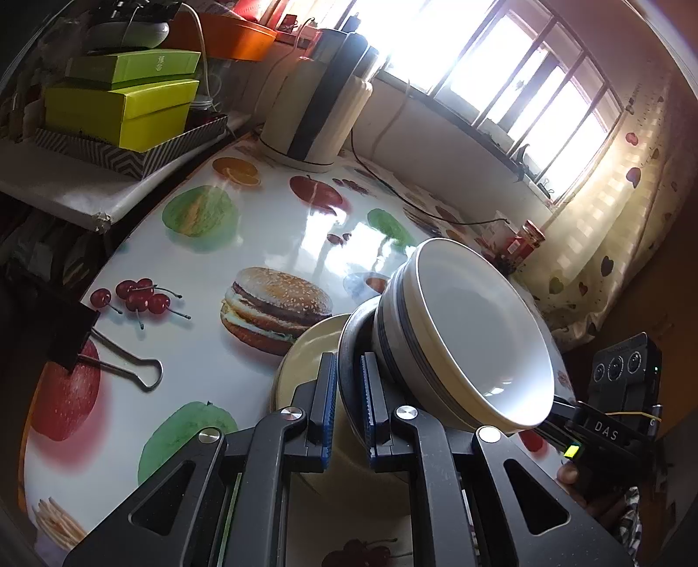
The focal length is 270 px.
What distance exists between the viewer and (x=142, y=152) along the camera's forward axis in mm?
198

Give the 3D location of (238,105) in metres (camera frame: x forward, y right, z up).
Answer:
(0.475, -0.252, 0.437)

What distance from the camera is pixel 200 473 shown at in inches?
1.88

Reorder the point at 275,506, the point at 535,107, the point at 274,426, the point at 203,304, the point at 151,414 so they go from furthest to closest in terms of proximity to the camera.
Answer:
1. the point at 535,107
2. the point at 203,304
3. the point at 151,414
4. the point at 274,426
5. the point at 275,506

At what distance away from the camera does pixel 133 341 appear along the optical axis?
0.14 m

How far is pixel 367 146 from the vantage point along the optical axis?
58.5 cm

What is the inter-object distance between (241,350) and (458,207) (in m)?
0.71

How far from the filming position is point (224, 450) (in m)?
0.06

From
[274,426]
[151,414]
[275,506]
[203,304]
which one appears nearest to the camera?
[275,506]

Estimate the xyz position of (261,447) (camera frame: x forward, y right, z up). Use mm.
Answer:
(60, -23, -41)

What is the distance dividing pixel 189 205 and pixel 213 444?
0.821 feet

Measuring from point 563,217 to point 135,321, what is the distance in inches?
36.35

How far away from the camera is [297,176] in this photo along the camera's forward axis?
37.2 cm

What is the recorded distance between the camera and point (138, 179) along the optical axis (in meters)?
0.22

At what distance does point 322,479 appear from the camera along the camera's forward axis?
0.11 metres

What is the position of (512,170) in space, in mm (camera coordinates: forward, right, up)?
(599, 471, 347)

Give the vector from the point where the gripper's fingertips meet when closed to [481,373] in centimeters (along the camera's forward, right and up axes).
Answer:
(0.7, 7.9, -1.2)

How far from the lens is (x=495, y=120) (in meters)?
0.58

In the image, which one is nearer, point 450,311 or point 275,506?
point 275,506

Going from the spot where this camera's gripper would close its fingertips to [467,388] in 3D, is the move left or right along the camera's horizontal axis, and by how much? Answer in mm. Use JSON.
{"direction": "right", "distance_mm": 41}

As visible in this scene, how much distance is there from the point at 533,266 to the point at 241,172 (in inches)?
30.83

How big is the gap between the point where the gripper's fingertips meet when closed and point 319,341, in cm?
4.5

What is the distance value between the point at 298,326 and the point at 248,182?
0.686 feet

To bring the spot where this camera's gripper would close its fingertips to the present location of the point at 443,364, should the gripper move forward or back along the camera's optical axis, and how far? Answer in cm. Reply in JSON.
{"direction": "back", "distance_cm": 4.7}

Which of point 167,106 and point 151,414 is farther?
point 167,106

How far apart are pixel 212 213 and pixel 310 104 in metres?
0.18

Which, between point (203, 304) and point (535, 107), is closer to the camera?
point (203, 304)
